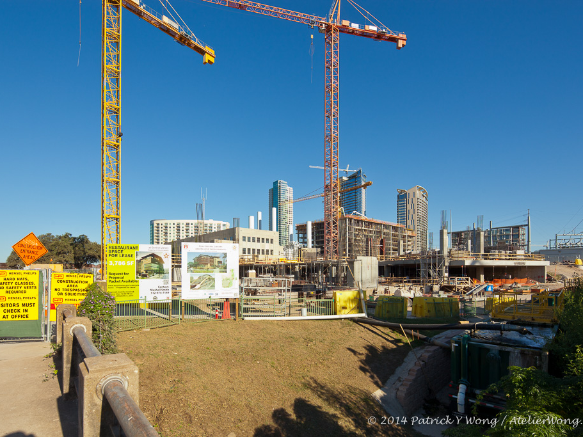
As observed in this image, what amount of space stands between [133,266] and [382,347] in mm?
11473

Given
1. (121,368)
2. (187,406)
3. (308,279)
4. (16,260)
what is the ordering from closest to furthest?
(121,368)
(187,406)
(308,279)
(16,260)

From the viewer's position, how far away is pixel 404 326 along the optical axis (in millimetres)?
17086

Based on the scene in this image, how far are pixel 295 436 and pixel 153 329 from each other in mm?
6915

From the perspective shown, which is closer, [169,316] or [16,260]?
[169,316]

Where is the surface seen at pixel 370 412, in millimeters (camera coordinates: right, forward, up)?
(2526, 11399, -6177)

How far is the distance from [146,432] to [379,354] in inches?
558

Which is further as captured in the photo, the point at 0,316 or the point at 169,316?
the point at 169,316

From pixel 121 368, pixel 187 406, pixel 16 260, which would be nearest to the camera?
pixel 121 368

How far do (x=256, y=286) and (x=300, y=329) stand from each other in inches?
294

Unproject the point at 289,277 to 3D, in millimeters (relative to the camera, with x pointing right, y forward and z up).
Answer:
(-177, 34400, -5685)

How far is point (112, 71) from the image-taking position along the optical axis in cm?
4053

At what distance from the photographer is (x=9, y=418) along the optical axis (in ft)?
18.5

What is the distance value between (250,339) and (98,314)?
6.35m

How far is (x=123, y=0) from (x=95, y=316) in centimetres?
4855

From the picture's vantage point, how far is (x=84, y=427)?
3.24 meters

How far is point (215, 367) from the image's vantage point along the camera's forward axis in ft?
35.2

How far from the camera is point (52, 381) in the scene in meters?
7.20

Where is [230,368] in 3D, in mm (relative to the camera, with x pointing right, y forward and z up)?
(-1878, 10960, -4613)

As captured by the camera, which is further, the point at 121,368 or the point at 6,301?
the point at 6,301

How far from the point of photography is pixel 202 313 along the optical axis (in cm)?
1683

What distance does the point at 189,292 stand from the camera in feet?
53.6

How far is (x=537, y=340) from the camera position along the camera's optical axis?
1291cm
